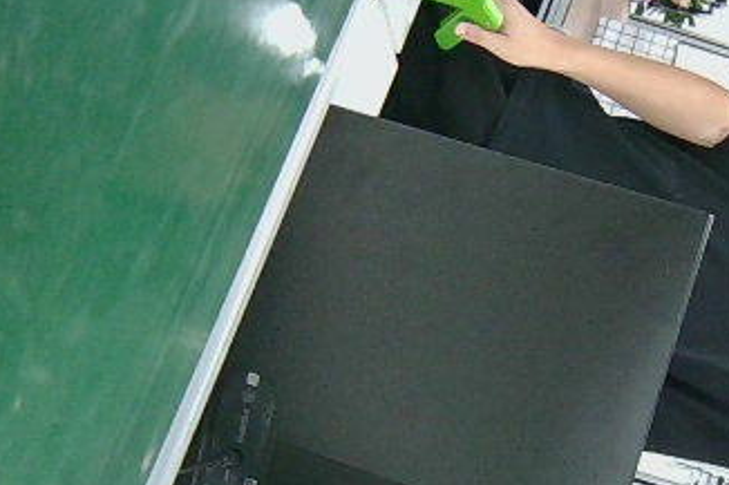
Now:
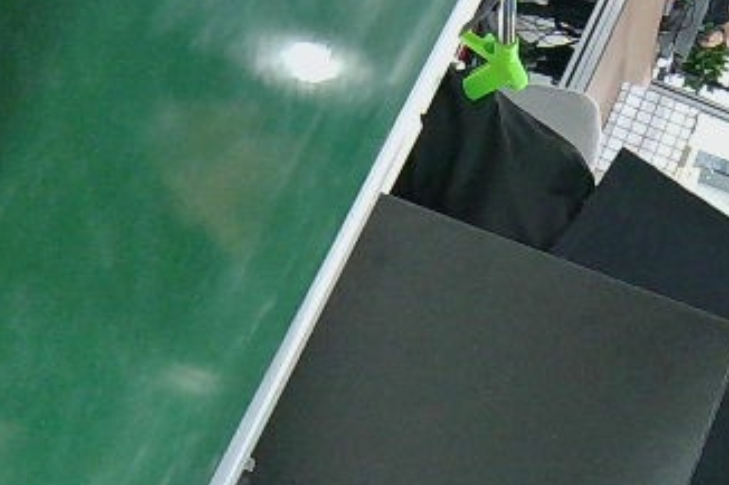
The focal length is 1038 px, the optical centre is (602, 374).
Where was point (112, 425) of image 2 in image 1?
[126, 242]
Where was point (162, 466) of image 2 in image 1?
[171, 294]
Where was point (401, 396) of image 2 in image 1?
[391, 304]
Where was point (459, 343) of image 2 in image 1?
[442, 249]
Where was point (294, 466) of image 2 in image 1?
[296, 377]
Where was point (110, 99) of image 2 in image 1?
out of view
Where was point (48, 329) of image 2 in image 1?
[68, 136]
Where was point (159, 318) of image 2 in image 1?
[158, 150]
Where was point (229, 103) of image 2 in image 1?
out of view
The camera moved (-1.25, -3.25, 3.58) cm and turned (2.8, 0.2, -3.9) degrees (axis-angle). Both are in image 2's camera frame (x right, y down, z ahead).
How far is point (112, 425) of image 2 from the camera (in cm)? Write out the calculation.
Same point in image 1: (126, 242)
Lens distortion: small
With the camera's turn undone = (126, 242) rotated by (-2.8, -0.2, 3.9) degrees = (133, 261)
Parallax in y = 261 - 425 = -164 px
Pixels from centre = 261 - 374 = -113 px
Depth = (focal length * move down - pixels from centre * move ahead) / parallax = (1038 * (-3.25) - (-113) * 3.58) / (-164) = (-3373.5 - (-404.54)) / (-164) = -2968.96 / (-164) = 18.1 cm
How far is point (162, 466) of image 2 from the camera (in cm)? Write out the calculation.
Same point in image 1: (171, 294)
Lens distortion: small
With the camera's turn undone = (171, 294) rotated by (-2.8, -0.2, 3.9) degrees = (173, 316)
Parallax in y = 316 - 466 = -150 px
Pixels from centre = 316 - 374 = -58 px
Depth = (focal length * move down - pixels from centre * move ahead) / parallax = (1038 * (-3.25) - (-58) * 3.58) / (-150) = (-3373.5 - (-207.64)) / (-150) = -3165.86 / (-150) = 21.1 cm
